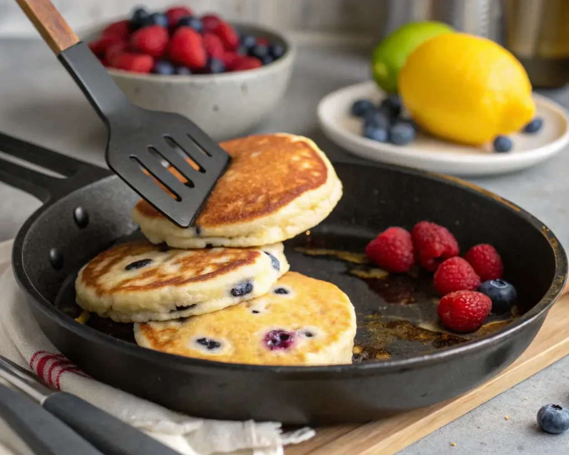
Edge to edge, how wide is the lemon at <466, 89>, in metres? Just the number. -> 0.062
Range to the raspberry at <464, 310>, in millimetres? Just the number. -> 496
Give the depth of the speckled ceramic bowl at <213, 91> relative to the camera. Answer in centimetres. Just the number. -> 65.0
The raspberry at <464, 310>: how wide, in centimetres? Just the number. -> 1.8
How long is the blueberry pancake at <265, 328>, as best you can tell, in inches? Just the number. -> 3.6
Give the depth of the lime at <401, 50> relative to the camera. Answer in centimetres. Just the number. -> 72.5
